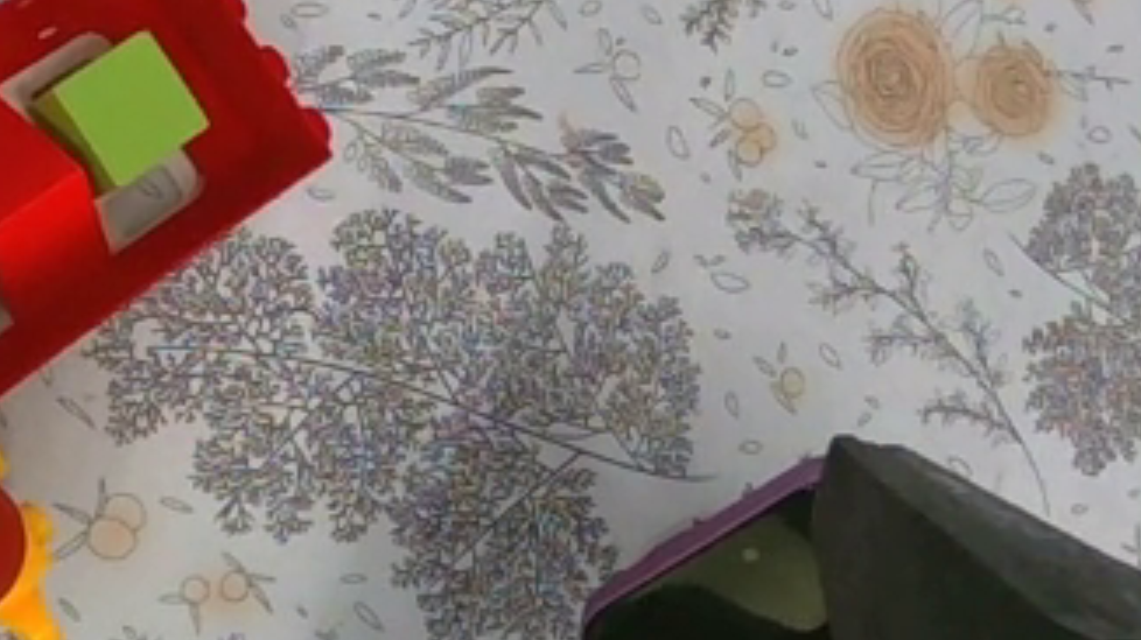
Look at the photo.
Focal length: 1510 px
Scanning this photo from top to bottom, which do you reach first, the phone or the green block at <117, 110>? the green block
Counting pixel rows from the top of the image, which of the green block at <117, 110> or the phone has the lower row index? the green block
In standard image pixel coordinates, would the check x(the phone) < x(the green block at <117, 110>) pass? no
